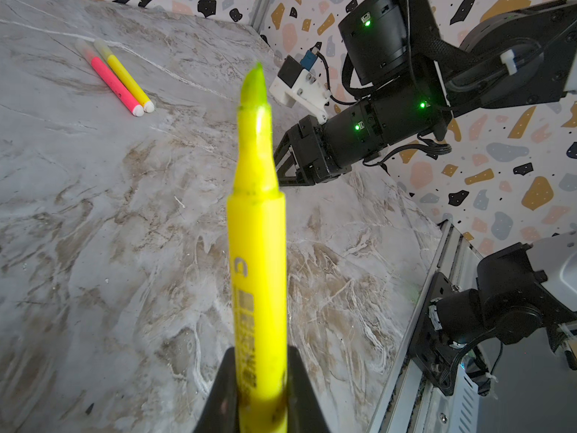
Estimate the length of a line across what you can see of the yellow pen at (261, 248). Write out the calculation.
True size ≈ 1.4 cm
Edge pixels: (229, 248), (285, 248)
Apparent size = 285 - 229 = 56 px
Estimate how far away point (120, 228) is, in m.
0.251
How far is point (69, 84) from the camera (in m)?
0.314
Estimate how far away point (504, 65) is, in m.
0.183
